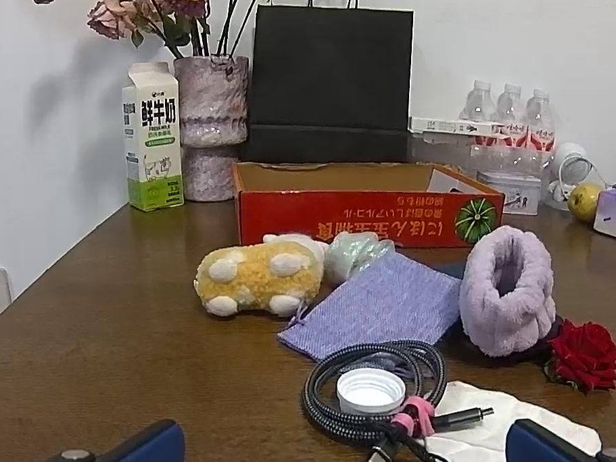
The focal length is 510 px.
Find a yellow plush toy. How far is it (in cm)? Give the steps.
Location: (278, 274)
Edge pixels: (196, 275), (322, 275)
Size in the image = 322 − 196 = 126 px
Actual size ≈ 10.3 cm
Depth = focal length × actual size ÷ size in the image = 510 × 10.3 ÷ 126 = 41.7 cm
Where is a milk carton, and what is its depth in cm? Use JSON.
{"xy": [151, 97], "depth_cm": 67.7}
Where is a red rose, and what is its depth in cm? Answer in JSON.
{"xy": [586, 354], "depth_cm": 32.7}
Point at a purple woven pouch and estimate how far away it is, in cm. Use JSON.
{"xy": [399, 298], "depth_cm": 40.7}
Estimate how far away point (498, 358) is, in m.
0.368
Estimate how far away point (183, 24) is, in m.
0.669
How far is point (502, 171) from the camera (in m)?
0.871
